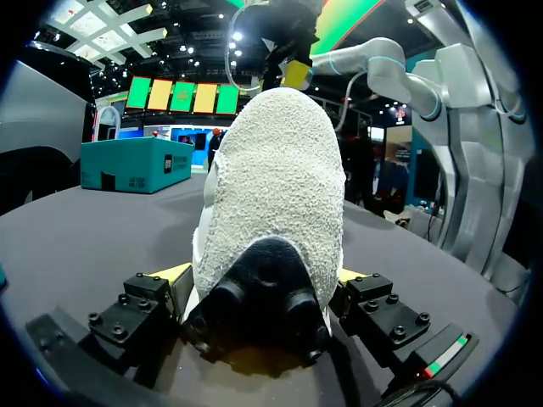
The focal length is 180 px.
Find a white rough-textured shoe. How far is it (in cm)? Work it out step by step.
Location: (276, 181)
Edge pixels: (204, 199), (342, 215)
Span in the image = sqrt((342 - 204)^2 + (215 - 199)^2) = 139 px
True span: about 6.0 cm
Distance from the camera = focal length * true span / span in the image = 180 * 6.0 / 139 = 7.8 cm
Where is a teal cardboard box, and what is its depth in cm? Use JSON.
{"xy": [146, 164], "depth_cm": 35.8}
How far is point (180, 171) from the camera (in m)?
0.57
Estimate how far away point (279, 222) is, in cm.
6.8
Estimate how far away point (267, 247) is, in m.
0.06
